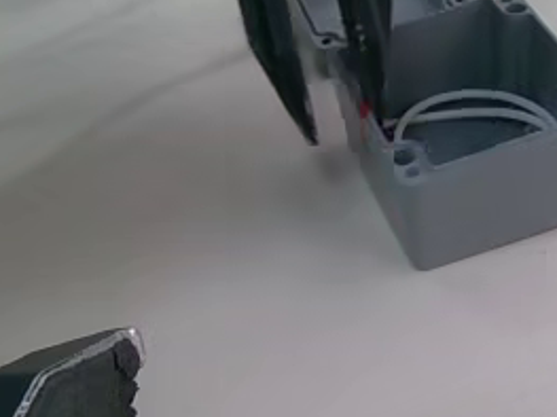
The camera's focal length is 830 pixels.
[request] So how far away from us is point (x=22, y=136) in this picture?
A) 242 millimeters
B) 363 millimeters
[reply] B)
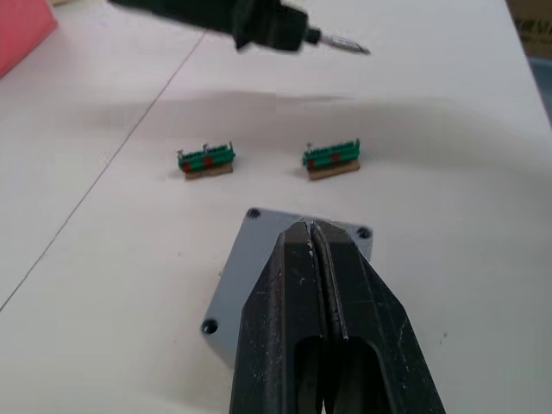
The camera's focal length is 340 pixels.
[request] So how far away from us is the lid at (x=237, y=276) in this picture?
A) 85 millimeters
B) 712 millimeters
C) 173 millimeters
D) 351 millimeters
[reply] C)
